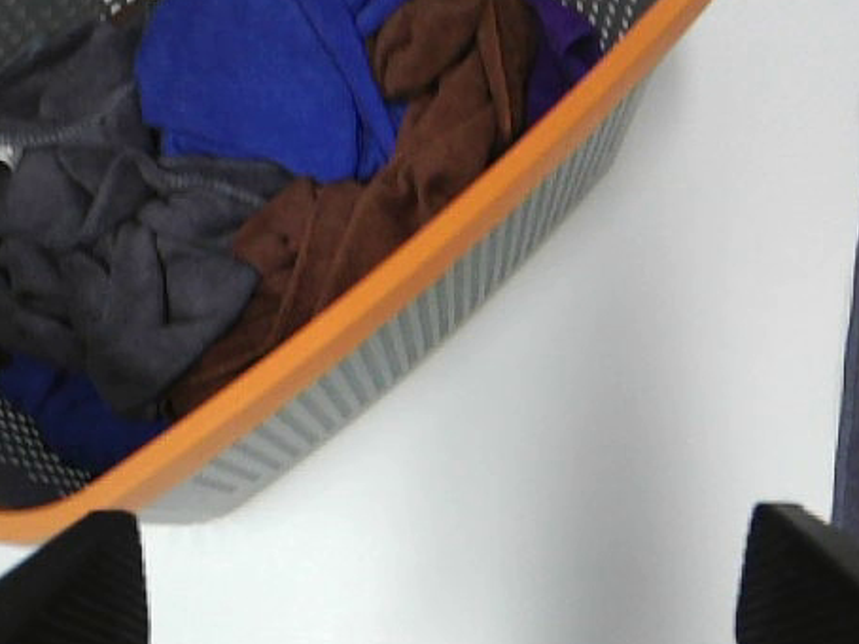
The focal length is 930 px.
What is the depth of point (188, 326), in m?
0.424
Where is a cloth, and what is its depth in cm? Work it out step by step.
Position in the image: (252, 61)
Edges: (153, 18), (367, 57)
Span in pixels = sqrt((367 - 153)^2 + (57 - 18)^2) = 218 px
Real span ≈ 11.0 cm
Depth = focal length * real span / span in pixels = 930 * 11.0 / 218 = 46.9 cm
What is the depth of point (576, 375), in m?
0.493
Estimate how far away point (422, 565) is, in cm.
46.8
